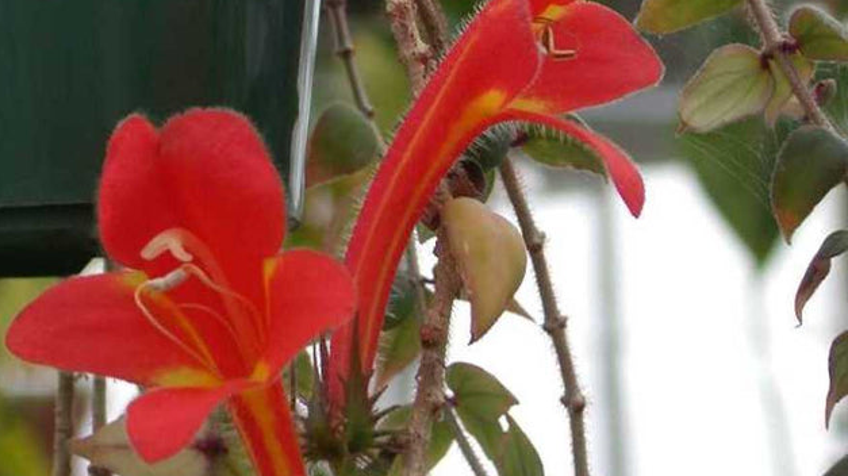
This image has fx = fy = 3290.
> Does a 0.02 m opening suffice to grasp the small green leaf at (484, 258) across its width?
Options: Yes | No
Yes
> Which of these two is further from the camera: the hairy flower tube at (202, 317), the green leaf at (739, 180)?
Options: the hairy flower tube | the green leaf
the green leaf
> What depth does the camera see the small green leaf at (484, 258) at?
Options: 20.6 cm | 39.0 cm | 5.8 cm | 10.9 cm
39.0 cm
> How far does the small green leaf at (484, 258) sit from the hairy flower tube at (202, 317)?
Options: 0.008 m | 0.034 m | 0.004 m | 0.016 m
0.034 m
